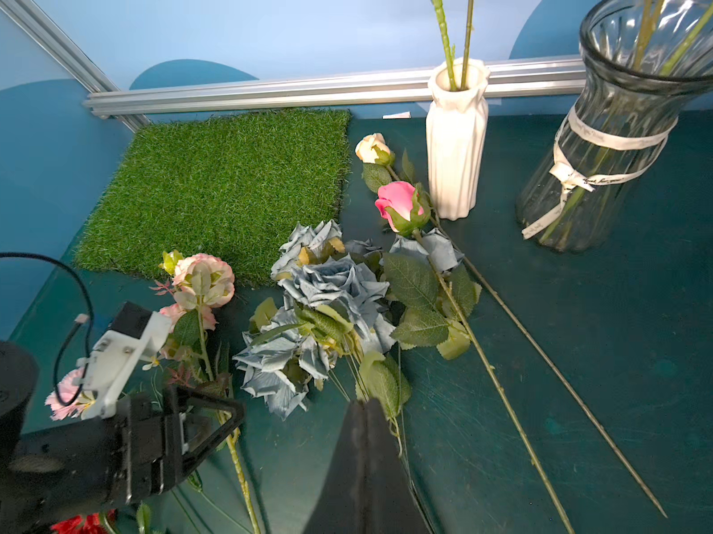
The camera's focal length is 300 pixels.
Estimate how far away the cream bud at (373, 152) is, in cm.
46.4
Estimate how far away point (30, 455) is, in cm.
18.7
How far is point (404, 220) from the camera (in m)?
0.325
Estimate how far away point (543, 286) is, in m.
0.344
